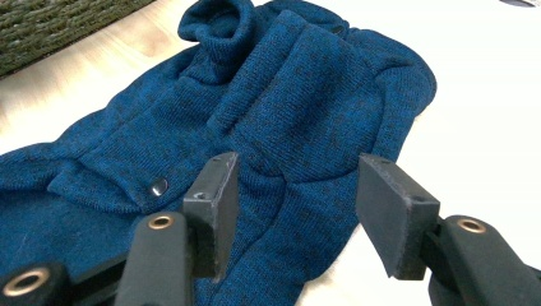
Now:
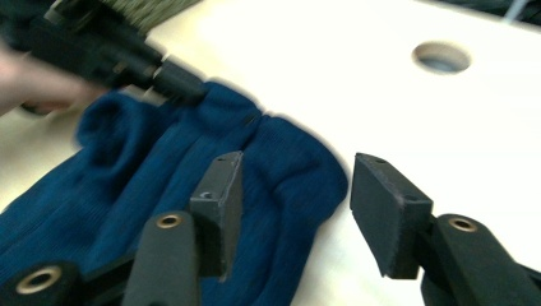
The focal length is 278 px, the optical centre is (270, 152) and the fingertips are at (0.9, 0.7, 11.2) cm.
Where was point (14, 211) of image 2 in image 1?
[117, 102]
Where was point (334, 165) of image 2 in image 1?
[425, 68]
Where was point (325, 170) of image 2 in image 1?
[418, 69]
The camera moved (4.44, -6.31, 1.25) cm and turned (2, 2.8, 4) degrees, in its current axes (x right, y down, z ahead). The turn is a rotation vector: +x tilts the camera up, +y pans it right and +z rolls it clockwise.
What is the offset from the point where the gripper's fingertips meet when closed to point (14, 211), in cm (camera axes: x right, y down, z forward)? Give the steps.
In image 1: (117, 102)
Lens distortion: small
Without the rotation = (117, 102) rotated by (-2, -2.8, -4) degrees = (97, 122)
Disparity in y = 122 - 211 = -89 px
Pixels from centre = 122 - 152 = -30 px
Depth = (focal length * move down - pixels from centre * move ahead) / disparity = (278 * (-6.31) - (-30) * 1.25) / (-89) = (-1754.18 - (-37.5)) / (-89) = -1716.68 / (-89) = 19.3 cm
Right of the camera = (x - centre x) * depth / focal length = (14 - 270) * 19.3 / 278 = -17.8 cm
Down from the camera = (y - centre y) * depth / focal length = (211 - 152) * 19.3 / 278 = 4.1 cm
From the fingertips = (right, down, depth) - fingertips = (-17.8, 4.1, 19.3) - (0.9, 0.7, 11.2) = (-18.7, 3.4, 8.1) cm
Between the fingers? no
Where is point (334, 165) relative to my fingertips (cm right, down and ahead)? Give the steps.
In image 1: (425, 68)
Lens distortion: small
Without the rotation = (425, 68) rotated by (-2, -2.8, -4) degrees = (401, 71)
Disparity in y = 71 - 165 = -94 px
Pixels from centre = 71 - 152 = -81 px
Depth = (focal length * move down - pixels from centre * move ahead) / disparity = (278 * (-6.31) - (-81) * 1.25) / (-94) = (-1754.18 - (-101.25)) / (-94) = -1652.93 / (-94) = 17.6 cm
Right of the camera = (x - centre x) * depth / focal length = (334 - 270) * 17.6 / 278 = 4.1 cm
Down from the camera = (y - centre y) * depth / focal length = (165 - 152) * 17.6 / 278 = 0.8 cm
From the fingertips = (right, down, depth) - fingertips = (4.1, 0.8, 17.6) - (0.9, 0.7, 11.2) = (3.2, 0.1, 6.4) cm
Between the fingers? no
